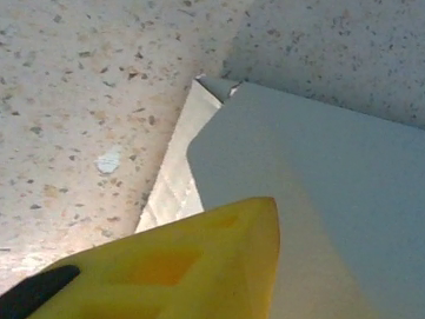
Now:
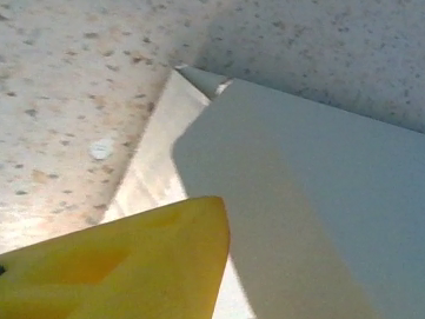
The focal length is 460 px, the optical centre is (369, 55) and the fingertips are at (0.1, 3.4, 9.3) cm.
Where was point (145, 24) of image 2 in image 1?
[136, 40]
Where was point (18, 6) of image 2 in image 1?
[12, 31]
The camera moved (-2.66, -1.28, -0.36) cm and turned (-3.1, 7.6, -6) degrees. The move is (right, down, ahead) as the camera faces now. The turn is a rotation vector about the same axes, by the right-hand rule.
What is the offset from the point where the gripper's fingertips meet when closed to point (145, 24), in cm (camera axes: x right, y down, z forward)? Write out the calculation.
Same point in image 1: (136, 40)
Lens distortion: small
Corrected for the turn = (136, 40) rotated by (3.1, -7.6, 6) degrees = (57, -17)
Shift in x = 57 - 145 = -88 px
Pixels from centre = 57 - 369 = -312 px
Depth = (focal length * move right - pixels from centre * move ahead) / shift = (460 * (-2.66) - (-312) * (-0.36)) / (-88) = (-1223.6 - 112.32) / (-88) = -1335.92 / (-88) = 15.2 cm
Right of the camera = (x - centre x) * depth / focal length = (145 - 369) * 15.2 / 460 = -7.4 cm
Down from the camera = (y - centre y) * depth / focal length = (24 - 55) * 15.2 / 460 = -1.0 cm
Offset = (right, down, depth) - fingertips = (-7.4, -1.0, 15.2) - (0.1, 3.4, 9.3) = (-7.5, -4.4, 5.9) cm
Between the fingers? no
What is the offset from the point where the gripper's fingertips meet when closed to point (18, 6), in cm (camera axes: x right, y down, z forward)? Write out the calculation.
Same point in image 1: (12, 31)
Lens distortion: small
Corrected for the turn = (12, 31) rotated by (3.1, -7.6, 6) degrees = (-94, -44)
Shift in x = -94 - 18 = -112 px
Pixels from centre = -94 - 369 = -463 px
Depth = (focal length * move right - pixels from centre * move ahead) / shift = (460 * (-2.66) - (-463) * (-0.36)) / (-112) = (-1223.6 - 166.68) / (-112) = -1390.28 / (-112) = 12.4 cm
Right of the camera ≈ -9.6 cm
Down from the camera ≈ -1.4 cm
Offset = (right, down, depth) - fingertips = (-9.6, -1.4, 12.4) - (0.1, 3.4, 9.3) = (-9.7, -4.8, 3.1) cm
Between the fingers? no
